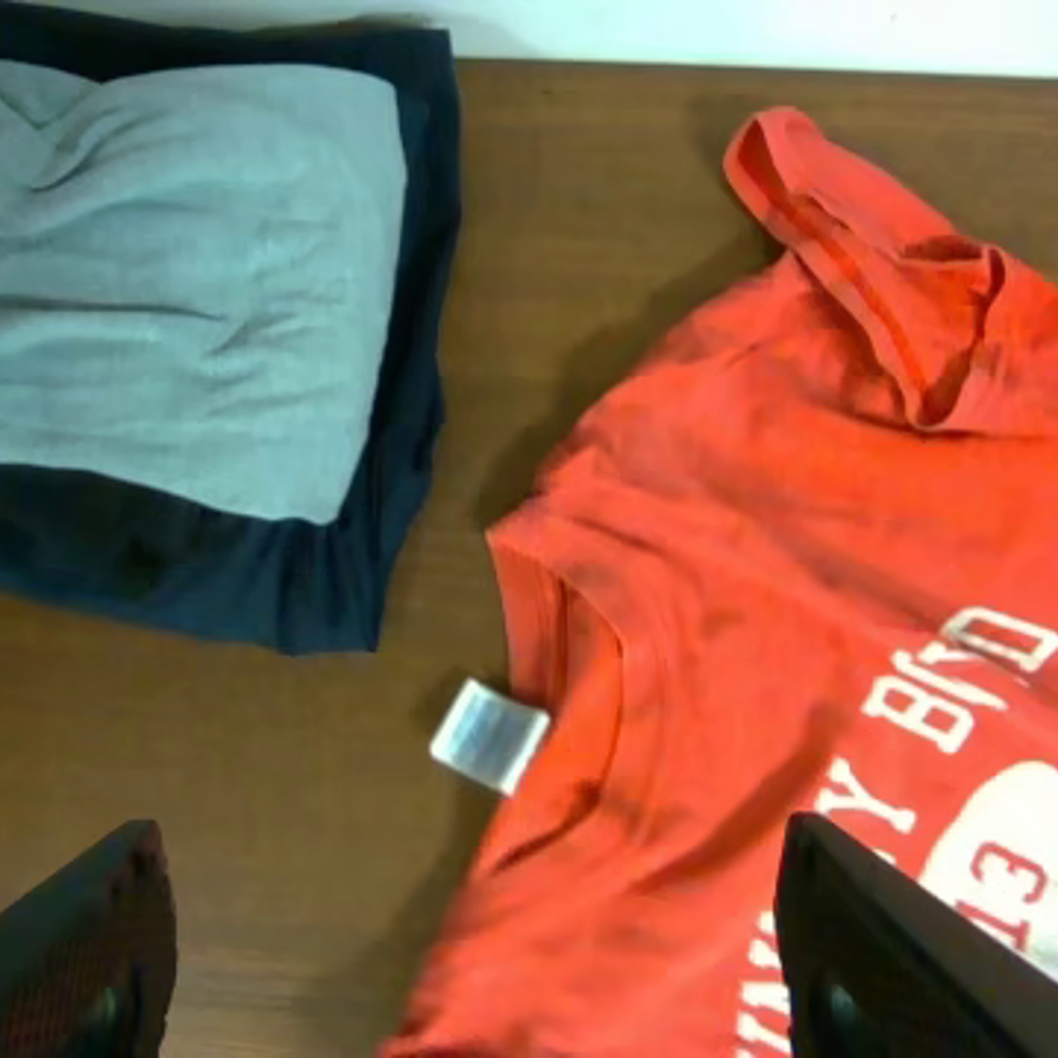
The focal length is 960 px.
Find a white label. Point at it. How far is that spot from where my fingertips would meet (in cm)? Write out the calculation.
Where the fingertips would meet: pixel (470, 868), depth ≈ 9.5 cm
White label: pixel (489, 736), depth ≈ 38.8 cm
Ahead = object depth - fingertip depth = 38.8 - 9.5 = 29.3 cm
Right of the fingertips ≈ 0.5 cm
Down from the fingertips ≈ 5.0 cm
Distance = √(ahead² + right² + down²) = √(29.3² + 0.5² + 5.0²) = 29.7 cm
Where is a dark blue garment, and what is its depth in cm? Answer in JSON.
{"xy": [83, 542], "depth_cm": 36.2}
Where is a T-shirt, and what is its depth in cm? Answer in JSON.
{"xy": [953, 598], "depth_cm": 38.8}
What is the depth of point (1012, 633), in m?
0.385
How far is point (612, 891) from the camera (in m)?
0.375
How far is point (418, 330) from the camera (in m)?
0.387
